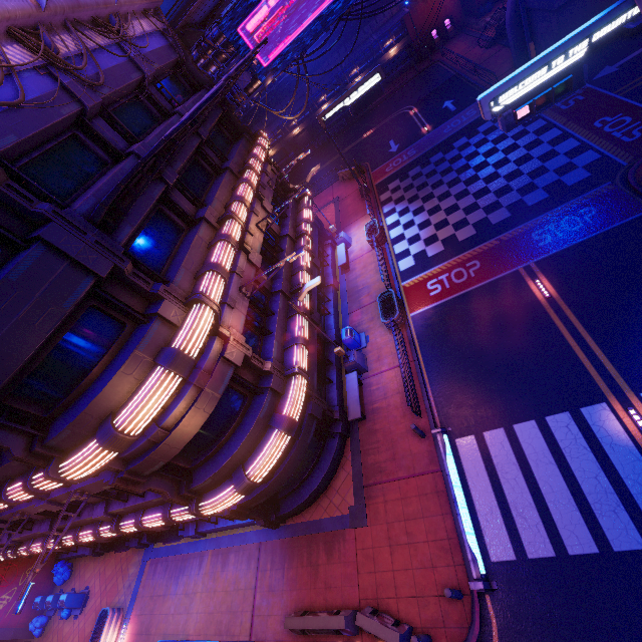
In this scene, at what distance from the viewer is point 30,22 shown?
8.76 m

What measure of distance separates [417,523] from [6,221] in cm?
1464

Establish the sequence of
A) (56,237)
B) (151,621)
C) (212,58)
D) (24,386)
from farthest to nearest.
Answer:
1. (212,58)
2. (151,621)
3. (24,386)
4. (56,237)

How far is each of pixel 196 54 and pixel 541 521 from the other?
31.0 metres

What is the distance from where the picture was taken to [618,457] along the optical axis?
9.40 m

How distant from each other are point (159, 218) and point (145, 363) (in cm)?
595

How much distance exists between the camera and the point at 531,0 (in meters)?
21.2

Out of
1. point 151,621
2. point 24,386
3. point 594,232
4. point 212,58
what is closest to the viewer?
point 24,386

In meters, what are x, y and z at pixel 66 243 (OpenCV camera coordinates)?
(-6.00, -1.83, 7.57)

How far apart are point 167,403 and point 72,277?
421cm

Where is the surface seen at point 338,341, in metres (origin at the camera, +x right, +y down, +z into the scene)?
(1.01, 1.19, 18.55)

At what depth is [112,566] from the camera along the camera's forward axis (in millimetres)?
19641

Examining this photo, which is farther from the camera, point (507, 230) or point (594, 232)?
point (507, 230)

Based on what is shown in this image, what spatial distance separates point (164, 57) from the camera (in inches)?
609

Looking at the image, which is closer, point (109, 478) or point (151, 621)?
point (109, 478)

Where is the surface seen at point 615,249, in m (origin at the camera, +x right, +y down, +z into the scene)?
(11.81, -2.88, 12.88)

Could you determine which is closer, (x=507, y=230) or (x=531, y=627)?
(x=531, y=627)

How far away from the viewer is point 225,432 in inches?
445

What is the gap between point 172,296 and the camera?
9.52 metres

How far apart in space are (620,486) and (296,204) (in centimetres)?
2121

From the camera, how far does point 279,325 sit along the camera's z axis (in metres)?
14.2

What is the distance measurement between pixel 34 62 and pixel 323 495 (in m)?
17.6

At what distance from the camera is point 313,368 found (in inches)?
598
